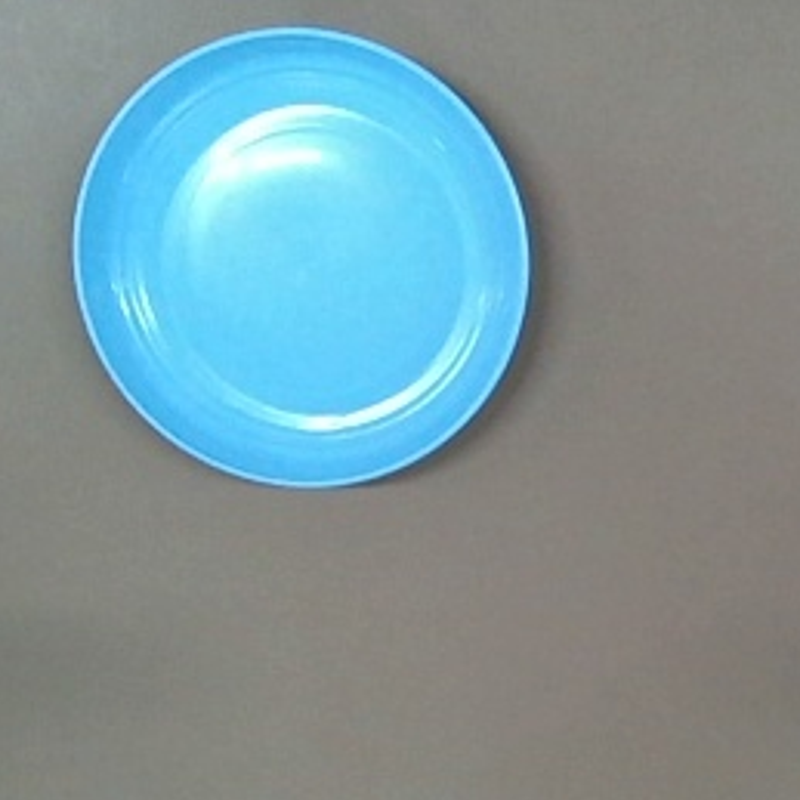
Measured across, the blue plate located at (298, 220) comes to 20.0 centimetres.
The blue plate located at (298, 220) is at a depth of 53.9 centimetres.
